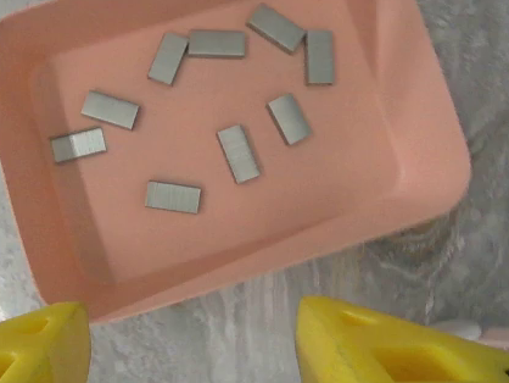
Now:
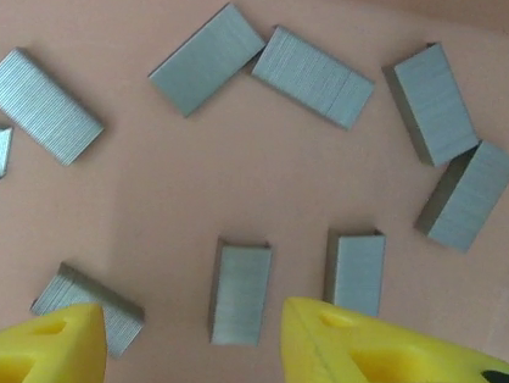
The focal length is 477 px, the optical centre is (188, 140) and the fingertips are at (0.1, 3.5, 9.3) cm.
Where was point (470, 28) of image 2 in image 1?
out of view
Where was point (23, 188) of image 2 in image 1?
[116, 150]
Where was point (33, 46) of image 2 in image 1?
[95, 89]
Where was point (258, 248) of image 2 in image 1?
[233, 125]
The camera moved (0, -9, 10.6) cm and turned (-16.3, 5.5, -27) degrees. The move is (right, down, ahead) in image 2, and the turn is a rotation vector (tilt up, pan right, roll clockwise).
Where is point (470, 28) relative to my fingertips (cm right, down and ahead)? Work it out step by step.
Same point in image 1: out of view, so can't triangulate
Depth ≈ 11.3 cm
Right of the camera = (x − centre x) × depth ÷ focal length = (470 − 188) × 11.3 ÷ 477 = 6.7 cm
Down from the camera = (y − centre y) × depth ÷ focal length = (28 − 140) × 11.3 ÷ 477 = -2.7 cm
From the fingertips = (right, down, depth) − fingertips = (6.7, -2.7, 11.3) − (0.1, 3.5, 9.3) = (6.6, -6.2, 2.0) cm
Between the fingers? no
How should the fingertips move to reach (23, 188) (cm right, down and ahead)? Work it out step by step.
Same point in image 1: (116, 150)
Lens distortion: small
With the camera's turn undone = (116, 150) rotated by (16.3, -5.5, 27) degrees = (102, -33)
Shift in y = -33 − 188 = -221 px
Pixels from centre = -33 − 140 = -173 px
Depth = (focal length × move down − pixels from centre × move ahead) ÷ shift = (477 × (-9) − (-173) × 10.6) ÷ (-221) = (-4293 − (-1833.8)) ÷ (-221) = -2459.2 ÷ (-221) = 11.1 cm
Right of the camera = (x − centre x) × depth ÷ focal length = (23 − 188) × 11.1 ÷ 477 = -3.8 cm
Down from the camera = (y − centre y) × depth ÷ focal length = (188 − 140) × 11.1 ÷ 477 = 1.1 cm
From the fingertips = (right, down, depth) − fingertips = (-3.8, 1.1, 11.1) − (0.1, 3.5, 9.3) = (-3.9, -2.4, 1.8) cm
Between the fingers? no
